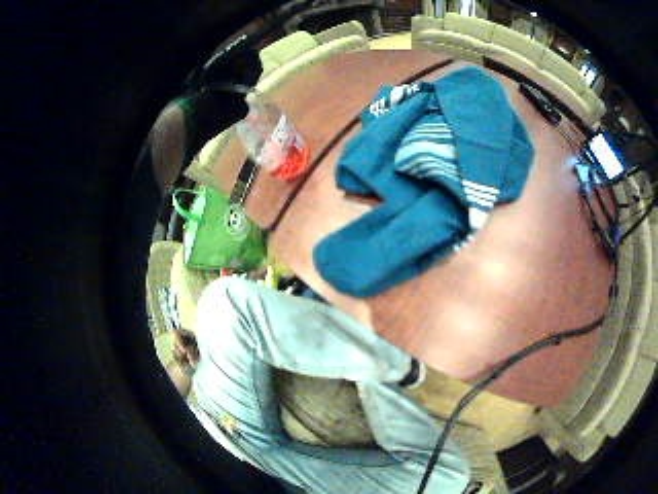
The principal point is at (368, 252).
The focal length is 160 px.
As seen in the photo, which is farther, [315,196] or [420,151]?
[315,196]

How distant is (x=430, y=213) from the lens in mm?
127

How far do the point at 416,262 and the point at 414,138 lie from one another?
4.59 inches

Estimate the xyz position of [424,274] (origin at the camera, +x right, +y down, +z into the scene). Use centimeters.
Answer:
(5.7, 2.2, 15.0)

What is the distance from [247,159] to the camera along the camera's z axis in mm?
259

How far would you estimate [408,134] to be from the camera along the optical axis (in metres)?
0.128

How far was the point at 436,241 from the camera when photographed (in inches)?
4.77

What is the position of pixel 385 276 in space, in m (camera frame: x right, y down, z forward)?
(0.015, 0.022, 0.136)

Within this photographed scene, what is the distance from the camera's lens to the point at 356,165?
0.476ft

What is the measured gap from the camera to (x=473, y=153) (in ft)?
0.335

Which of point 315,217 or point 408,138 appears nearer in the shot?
point 408,138

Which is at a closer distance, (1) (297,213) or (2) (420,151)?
(2) (420,151)

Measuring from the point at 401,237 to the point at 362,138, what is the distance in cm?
11.4

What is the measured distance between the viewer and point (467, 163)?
105 mm

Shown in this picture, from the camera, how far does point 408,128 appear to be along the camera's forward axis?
129mm

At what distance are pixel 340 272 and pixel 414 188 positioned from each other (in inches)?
4.28

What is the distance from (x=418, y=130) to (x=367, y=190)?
0.082 meters

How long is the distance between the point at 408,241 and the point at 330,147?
0.197 m

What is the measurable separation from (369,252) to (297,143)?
17.7 centimetres

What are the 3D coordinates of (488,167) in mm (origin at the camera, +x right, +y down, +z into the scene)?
(105, -74, 101)

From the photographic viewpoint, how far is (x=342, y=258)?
148mm
